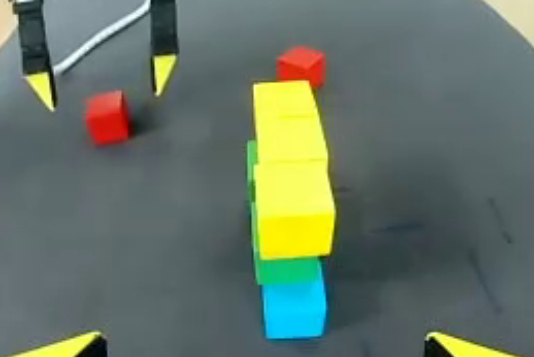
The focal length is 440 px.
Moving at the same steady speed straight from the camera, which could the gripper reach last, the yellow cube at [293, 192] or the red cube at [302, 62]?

the red cube

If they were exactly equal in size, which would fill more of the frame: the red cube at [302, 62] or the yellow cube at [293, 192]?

the yellow cube

